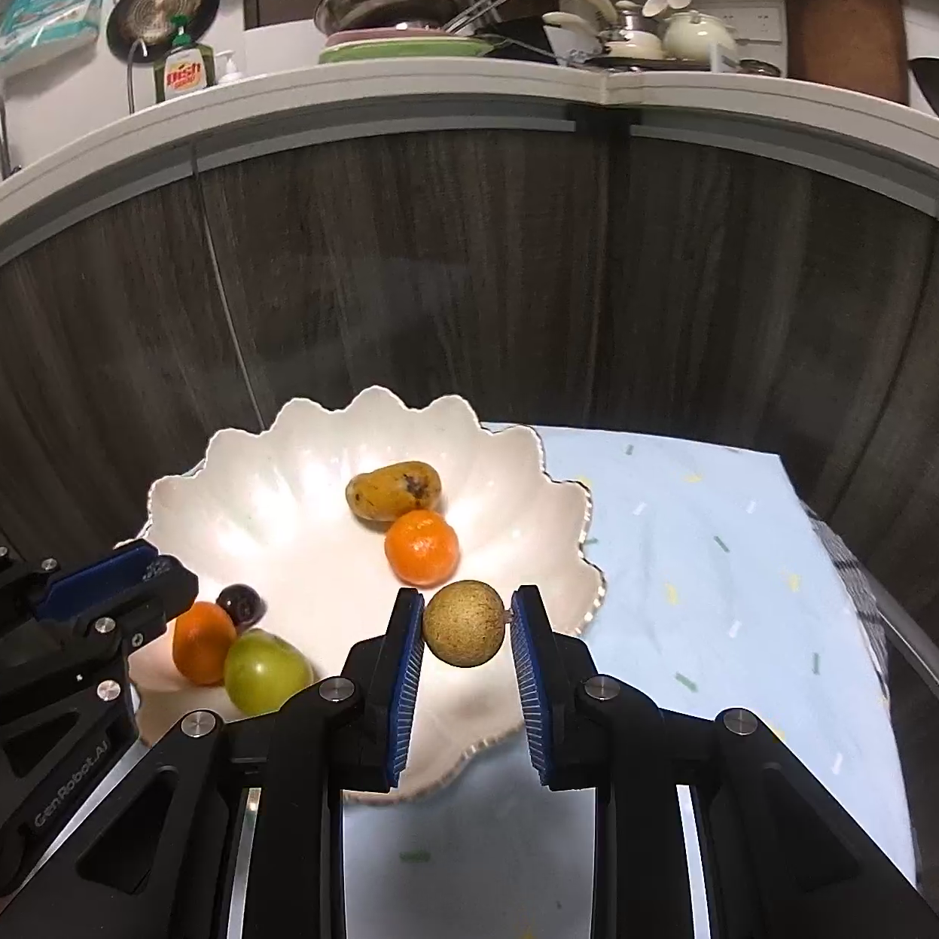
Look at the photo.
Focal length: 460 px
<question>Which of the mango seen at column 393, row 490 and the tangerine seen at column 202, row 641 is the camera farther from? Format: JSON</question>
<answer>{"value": "mango"}</answer>
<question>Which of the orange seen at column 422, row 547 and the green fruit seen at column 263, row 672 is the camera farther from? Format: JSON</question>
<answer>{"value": "orange"}</answer>
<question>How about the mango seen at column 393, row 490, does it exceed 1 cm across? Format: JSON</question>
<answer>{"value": true}</answer>
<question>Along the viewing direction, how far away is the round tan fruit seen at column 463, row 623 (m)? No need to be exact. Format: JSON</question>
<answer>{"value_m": 0.11}</answer>
